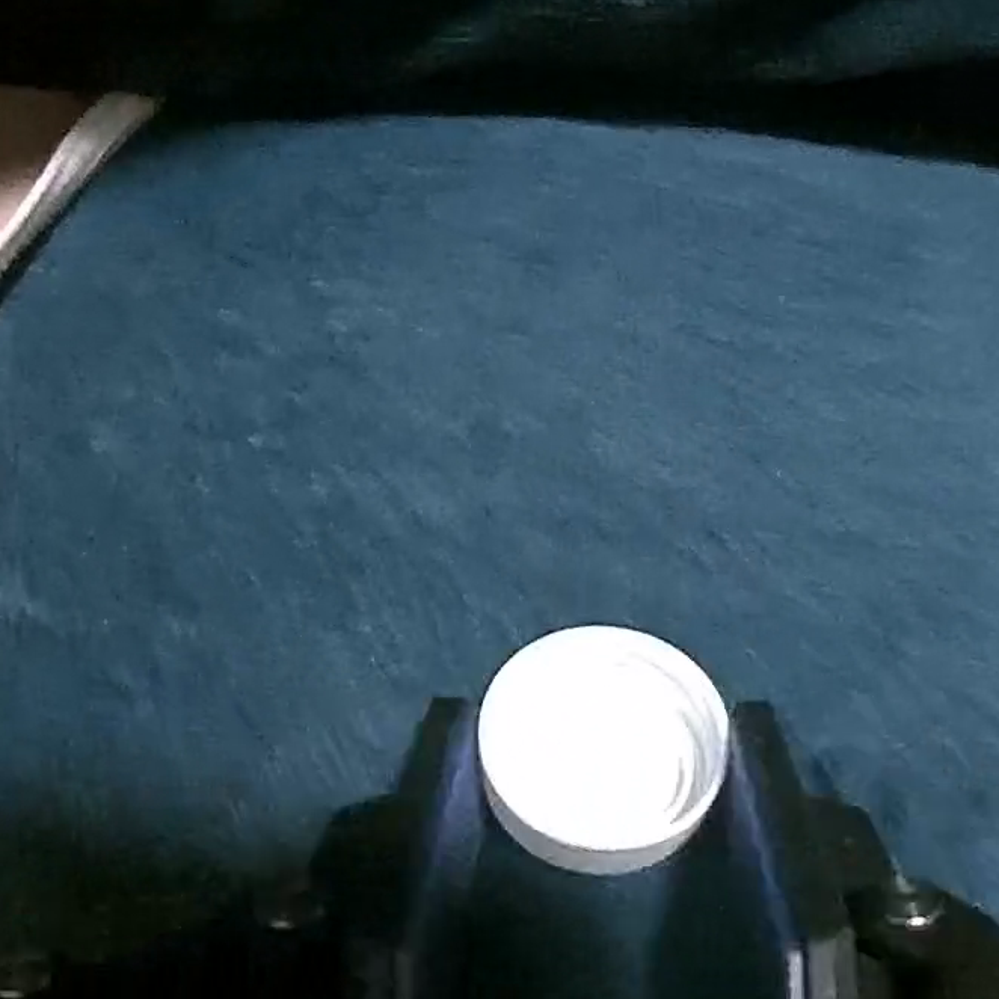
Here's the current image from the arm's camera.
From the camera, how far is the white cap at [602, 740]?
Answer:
11.4 cm
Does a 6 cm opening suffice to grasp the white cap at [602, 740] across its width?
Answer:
yes
